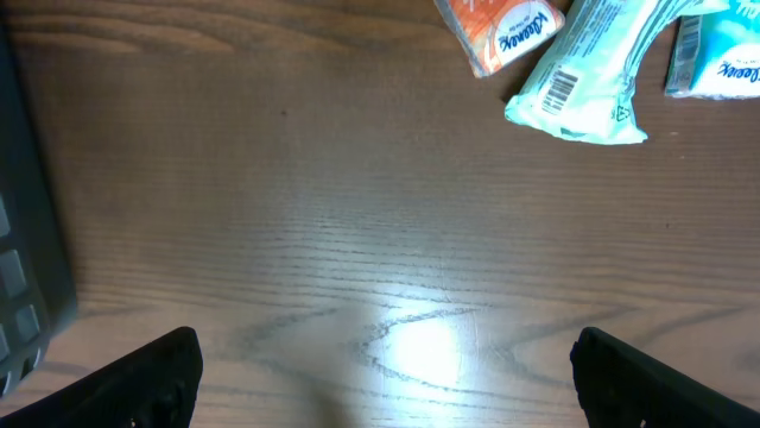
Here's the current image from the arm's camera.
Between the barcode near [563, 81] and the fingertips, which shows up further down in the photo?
The fingertips
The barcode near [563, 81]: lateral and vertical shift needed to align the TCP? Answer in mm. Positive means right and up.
(102, 45)
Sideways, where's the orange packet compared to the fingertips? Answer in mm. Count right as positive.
64
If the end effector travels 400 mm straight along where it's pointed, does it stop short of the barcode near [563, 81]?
No
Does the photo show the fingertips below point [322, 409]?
No
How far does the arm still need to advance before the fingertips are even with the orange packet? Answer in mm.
161
